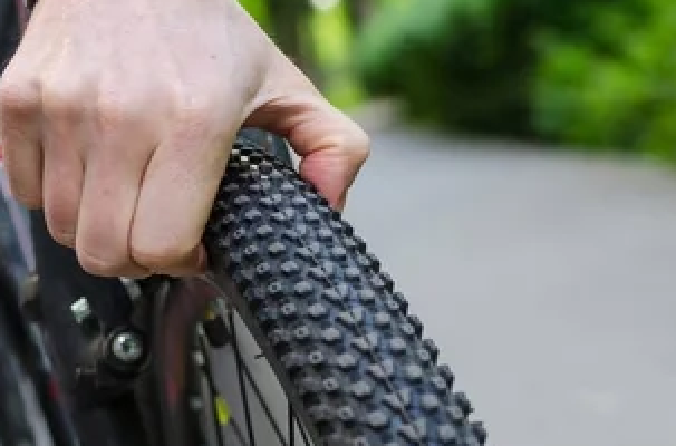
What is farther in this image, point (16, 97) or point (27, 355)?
point (27, 355)

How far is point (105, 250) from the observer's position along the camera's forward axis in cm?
98

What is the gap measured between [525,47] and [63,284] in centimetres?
1120

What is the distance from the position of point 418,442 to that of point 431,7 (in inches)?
510

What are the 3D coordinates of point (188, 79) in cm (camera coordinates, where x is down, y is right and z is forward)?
(-9, -10, 94)

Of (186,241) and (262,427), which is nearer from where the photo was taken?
(186,241)

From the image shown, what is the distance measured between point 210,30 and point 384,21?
53.1 ft

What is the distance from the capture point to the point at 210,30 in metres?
0.97

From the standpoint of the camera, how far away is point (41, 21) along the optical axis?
0.99 meters

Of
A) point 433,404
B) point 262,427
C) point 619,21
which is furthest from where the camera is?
point 619,21

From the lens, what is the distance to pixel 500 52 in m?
12.6

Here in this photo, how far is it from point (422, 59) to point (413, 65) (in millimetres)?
517

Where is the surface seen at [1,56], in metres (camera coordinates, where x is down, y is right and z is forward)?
(-0.17, -0.34, 1.47)

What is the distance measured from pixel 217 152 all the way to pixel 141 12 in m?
0.11

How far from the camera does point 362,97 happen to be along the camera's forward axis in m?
20.0

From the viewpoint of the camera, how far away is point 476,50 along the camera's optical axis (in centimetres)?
1292

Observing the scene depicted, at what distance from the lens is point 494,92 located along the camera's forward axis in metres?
13.0

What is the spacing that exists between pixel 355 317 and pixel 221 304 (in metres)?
0.29

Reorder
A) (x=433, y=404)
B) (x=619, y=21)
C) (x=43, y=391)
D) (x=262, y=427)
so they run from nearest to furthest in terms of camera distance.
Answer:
(x=433, y=404), (x=262, y=427), (x=43, y=391), (x=619, y=21)

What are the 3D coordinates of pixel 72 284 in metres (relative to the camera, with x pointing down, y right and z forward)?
(0.06, -0.25, 1.38)

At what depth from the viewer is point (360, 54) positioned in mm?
18538

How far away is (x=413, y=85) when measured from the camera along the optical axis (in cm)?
1525

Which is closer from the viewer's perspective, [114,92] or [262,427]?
[114,92]
